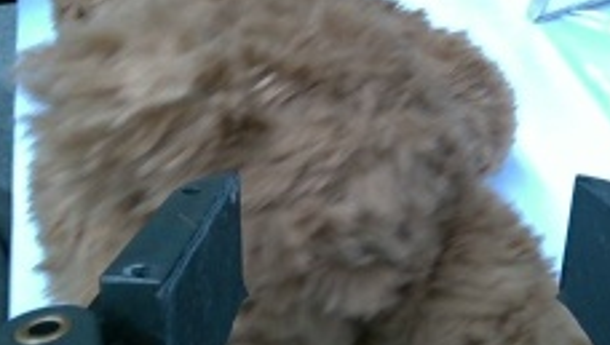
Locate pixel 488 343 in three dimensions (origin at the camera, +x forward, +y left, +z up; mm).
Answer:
(154, -50, -46)

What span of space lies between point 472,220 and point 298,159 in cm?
6.0

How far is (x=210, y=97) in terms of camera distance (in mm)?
143

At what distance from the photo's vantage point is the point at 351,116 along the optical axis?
14.6 centimetres

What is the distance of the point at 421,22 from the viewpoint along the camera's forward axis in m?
0.221

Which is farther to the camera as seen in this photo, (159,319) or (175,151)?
(175,151)

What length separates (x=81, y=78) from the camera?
0.497ft

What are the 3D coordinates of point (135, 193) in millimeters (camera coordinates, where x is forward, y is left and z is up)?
(147, 42, -5)

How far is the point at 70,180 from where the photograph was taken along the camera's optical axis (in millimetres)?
150

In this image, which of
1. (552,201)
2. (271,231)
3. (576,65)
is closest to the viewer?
(271,231)

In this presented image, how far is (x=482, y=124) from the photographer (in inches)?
8.77

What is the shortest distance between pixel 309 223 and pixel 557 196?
0.172 meters

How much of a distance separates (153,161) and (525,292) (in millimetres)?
105

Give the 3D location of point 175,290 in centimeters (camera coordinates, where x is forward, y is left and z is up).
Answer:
(7.0, 1.5, -1.4)

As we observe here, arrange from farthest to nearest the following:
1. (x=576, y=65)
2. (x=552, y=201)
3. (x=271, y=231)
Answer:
(x=576, y=65)
(x=552, y=201)
(x=271, y=231)

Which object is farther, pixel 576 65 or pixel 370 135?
pixel 576 65

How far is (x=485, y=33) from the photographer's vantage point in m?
0.343

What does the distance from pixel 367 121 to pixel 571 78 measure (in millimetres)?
214

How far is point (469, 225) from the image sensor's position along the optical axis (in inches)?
6.57

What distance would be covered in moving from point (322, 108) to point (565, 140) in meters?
0.189

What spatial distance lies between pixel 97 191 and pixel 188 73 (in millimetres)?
37

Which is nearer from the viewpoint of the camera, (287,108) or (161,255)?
(161,255)

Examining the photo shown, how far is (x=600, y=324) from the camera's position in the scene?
8.6cm
